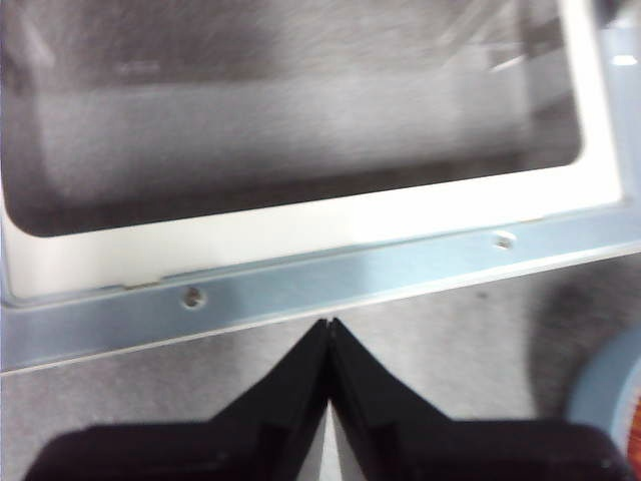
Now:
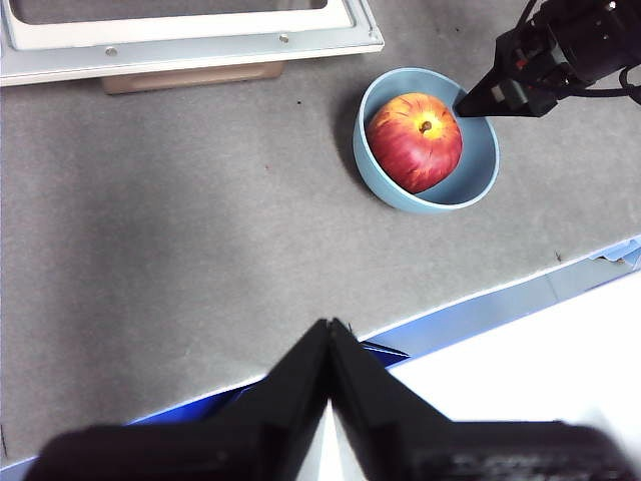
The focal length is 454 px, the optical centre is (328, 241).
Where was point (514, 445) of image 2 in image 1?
on the gripper
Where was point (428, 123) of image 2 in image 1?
out of view
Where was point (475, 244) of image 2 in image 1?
out of view
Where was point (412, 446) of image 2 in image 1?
on the gripper
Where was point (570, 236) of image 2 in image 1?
out of view
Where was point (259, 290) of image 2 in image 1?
out of view
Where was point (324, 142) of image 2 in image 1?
[511, 372]
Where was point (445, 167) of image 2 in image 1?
out of view
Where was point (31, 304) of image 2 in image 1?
out of view
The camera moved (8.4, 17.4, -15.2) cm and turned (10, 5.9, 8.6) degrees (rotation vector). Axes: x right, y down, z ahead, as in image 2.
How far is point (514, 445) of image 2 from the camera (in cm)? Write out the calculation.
In image 1: it moves with the camera, so can't triangulate
Depth by eye ≈ 5.3 cm
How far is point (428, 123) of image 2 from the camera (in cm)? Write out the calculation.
In image 1: out of view, so can't triangulate
Depth by eye ≈ 32.5 cm
